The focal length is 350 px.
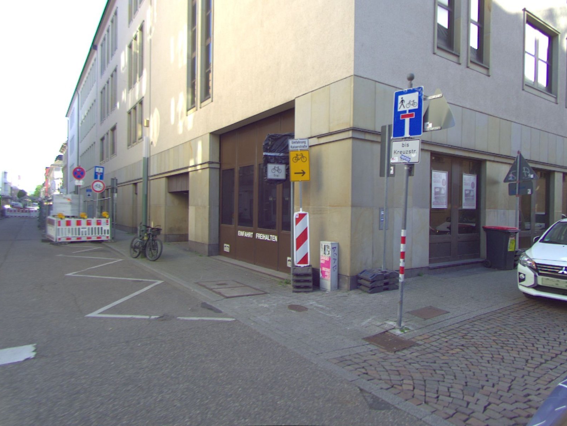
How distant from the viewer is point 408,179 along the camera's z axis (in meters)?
7.59

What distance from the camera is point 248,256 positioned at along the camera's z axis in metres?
10.8

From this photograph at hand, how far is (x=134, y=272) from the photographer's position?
8742mm

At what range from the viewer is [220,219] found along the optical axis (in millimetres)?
12333

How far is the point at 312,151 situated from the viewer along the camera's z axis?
7.63 m

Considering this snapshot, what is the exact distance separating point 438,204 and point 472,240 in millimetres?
1667

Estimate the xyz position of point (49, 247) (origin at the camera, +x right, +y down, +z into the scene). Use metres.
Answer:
(-9.40, 1.34, 14.26)

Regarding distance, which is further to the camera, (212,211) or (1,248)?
(1,248)

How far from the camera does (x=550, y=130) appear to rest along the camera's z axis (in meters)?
11.0

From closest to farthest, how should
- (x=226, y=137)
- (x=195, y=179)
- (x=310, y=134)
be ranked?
(x=310, y=134)
(x=226, y=137)
(x=195, y=179)

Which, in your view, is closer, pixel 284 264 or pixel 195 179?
pixel 284 264

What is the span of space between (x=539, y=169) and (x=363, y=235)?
8.06 meters

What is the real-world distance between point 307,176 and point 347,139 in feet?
3.53

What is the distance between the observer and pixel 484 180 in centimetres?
935

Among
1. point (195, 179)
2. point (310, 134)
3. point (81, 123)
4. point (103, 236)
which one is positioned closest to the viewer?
point (310, 134)

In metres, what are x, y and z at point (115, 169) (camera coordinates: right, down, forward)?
(-12.19, -3.04, 25.59)

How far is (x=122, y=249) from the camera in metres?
13.5

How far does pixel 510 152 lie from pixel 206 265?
360 inches

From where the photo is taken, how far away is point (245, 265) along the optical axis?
33.1 ft

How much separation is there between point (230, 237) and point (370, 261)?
6010 millimetres

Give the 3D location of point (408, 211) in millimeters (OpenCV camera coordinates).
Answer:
(2701, -30, 7566)

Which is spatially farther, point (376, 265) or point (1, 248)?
point (1, 248)

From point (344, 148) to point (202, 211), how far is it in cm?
709
